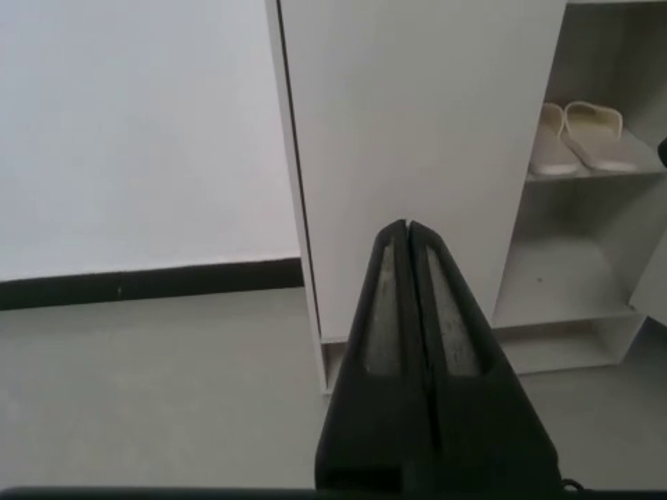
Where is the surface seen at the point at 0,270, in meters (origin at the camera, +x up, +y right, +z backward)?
(-0.034, -0.555, -0.809)

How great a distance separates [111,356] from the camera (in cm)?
77.0

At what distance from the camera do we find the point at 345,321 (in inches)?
21.68

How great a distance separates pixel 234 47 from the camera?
1.970 ft

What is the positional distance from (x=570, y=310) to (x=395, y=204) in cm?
34.1

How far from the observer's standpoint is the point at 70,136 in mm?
669

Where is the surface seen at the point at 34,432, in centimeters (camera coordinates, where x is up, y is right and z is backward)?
(-26.2, -42.7, -68.4)

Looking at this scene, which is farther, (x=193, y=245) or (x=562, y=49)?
(x=193, y=245)

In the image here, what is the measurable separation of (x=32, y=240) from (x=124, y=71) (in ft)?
1.129

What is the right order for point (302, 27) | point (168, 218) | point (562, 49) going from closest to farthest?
point (302, 27), point (562, 49), point (168, 218)

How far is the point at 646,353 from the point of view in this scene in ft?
2.290

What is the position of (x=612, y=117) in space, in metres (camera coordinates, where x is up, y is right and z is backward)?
(0.172, 0.361, -0.564)

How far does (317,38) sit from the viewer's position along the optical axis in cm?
34.7

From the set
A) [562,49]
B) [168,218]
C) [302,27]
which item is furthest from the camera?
[168,218]

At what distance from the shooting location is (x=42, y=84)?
0.624 metres

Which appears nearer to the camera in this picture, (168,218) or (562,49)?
(562,49)

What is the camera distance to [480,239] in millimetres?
487

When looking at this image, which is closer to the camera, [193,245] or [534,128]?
[534,128]

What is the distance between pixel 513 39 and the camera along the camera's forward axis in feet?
1.167

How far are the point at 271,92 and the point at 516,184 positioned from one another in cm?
36.1

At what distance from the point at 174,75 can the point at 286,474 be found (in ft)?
1.791

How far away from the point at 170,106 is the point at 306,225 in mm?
322

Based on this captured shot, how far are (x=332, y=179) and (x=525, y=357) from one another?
46.1 cm
